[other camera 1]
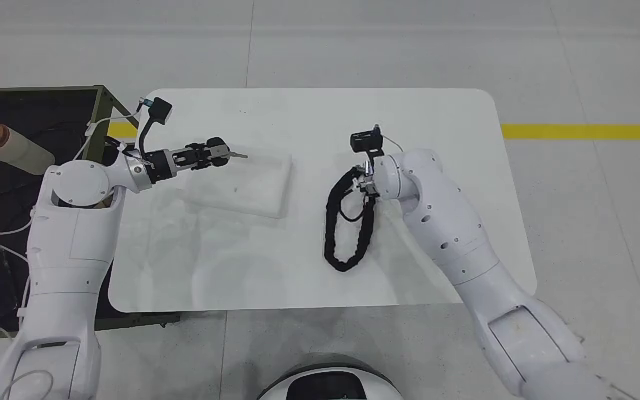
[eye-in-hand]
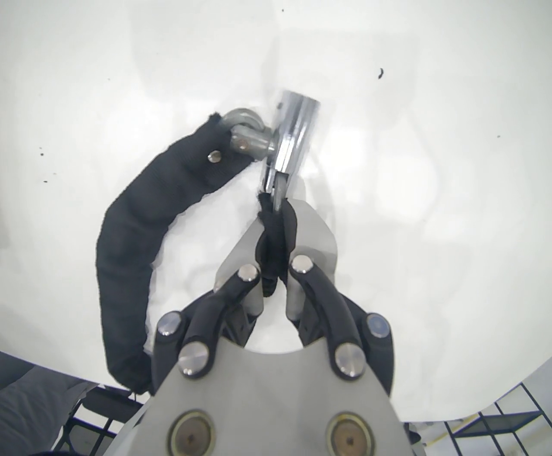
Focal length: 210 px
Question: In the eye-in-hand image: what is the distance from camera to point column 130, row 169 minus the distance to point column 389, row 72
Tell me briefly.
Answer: It's 2.3 centimeters farther away.

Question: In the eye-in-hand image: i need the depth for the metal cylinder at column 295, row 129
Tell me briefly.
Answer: Maybe 9.3 centimeters.

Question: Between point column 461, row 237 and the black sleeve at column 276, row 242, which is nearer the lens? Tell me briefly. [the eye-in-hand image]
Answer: The black sleeve at column 276, row 242 is closer.

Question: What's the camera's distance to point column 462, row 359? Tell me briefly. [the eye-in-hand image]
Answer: The camera is 19.5 centimeters from point column 462, row 359.

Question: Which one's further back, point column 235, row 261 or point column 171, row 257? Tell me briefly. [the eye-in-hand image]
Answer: Point column 171, row 257, it's more distant.

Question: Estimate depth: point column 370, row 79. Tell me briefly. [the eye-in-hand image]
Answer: The depth is 9.8 centimeters.

